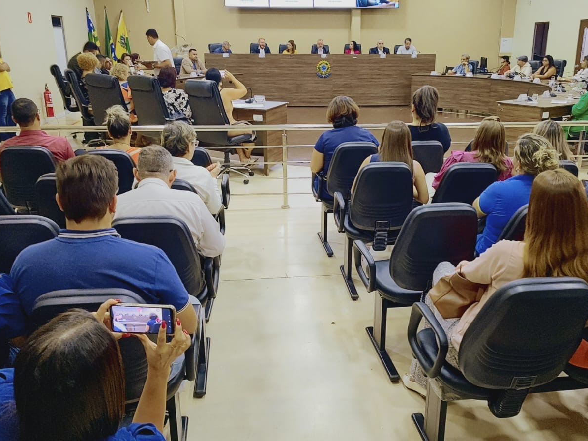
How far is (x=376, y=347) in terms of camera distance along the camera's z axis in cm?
257

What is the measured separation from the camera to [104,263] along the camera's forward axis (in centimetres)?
146

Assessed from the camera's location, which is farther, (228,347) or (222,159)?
(222,159)

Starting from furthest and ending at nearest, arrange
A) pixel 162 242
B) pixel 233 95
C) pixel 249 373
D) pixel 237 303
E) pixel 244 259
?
pixel 233 95 > pixel 244 259 > pixel 237 303 > pixel 249 373 > pixel 162 242

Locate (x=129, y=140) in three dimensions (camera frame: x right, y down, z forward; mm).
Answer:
(-1133, -552, 3526)

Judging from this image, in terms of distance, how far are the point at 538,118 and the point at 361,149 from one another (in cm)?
447

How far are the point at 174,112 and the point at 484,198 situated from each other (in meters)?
4.23

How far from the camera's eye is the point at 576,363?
172 cm

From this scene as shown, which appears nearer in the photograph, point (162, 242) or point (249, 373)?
point (162, 242)

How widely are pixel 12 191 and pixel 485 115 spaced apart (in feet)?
27.5

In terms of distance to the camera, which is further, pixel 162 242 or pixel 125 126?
pixel 125 126

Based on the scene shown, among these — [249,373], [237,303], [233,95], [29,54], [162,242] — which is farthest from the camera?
[29,54]

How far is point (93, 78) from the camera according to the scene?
19.9 feet

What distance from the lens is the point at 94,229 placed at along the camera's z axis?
60.3 inches

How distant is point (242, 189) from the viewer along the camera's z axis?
5306 mm

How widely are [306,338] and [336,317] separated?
0.91 ft

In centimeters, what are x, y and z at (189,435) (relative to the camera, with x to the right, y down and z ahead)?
(-42, 86, 204)

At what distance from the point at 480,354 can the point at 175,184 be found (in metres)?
1.72

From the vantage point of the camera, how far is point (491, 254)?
1.56m

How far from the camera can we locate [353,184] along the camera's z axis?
286cm

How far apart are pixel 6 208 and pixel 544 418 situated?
2.74 m

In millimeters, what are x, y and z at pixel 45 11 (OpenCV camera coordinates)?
(-4676, -3955, 9715)

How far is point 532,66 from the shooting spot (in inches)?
403
